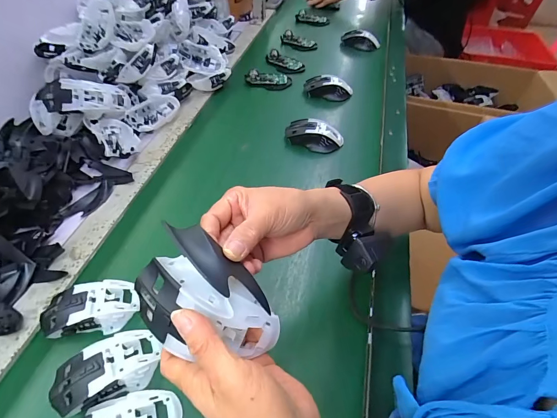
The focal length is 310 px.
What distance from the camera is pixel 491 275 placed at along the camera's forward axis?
22.4cm

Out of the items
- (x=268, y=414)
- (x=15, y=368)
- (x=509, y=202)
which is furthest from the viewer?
(x=15, y=368)

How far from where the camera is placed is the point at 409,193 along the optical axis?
39.1cm

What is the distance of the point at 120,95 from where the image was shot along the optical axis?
64.5 centimetres

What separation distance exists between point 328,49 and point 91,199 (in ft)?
2.50

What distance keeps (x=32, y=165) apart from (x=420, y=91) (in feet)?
4.21

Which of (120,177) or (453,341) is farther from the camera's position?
(120,177)

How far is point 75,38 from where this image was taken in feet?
2.08

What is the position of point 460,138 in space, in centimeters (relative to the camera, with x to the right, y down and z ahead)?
(18.3, -7.0, 31.5)

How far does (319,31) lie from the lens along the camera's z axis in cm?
100.8

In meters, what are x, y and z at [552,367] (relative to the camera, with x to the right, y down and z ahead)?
(0.150, 0.087, 0.172)

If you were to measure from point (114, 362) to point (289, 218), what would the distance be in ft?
0.83

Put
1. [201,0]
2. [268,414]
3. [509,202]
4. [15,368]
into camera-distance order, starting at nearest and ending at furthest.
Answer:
[268,414], [509,202], [15,368], [201,0]

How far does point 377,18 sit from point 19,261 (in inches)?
49.35

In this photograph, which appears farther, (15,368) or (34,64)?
(34,64)

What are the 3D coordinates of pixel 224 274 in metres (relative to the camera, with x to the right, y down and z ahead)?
(-0.038, 0.047, 0.222)

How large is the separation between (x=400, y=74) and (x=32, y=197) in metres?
0.84

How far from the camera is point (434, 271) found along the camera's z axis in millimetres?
802

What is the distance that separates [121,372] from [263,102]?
597 millimetres

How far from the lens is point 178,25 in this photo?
2.537ft

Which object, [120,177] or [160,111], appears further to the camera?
[160,111]

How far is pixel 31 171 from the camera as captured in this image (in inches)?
21.09

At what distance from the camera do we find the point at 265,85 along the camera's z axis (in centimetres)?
77.3
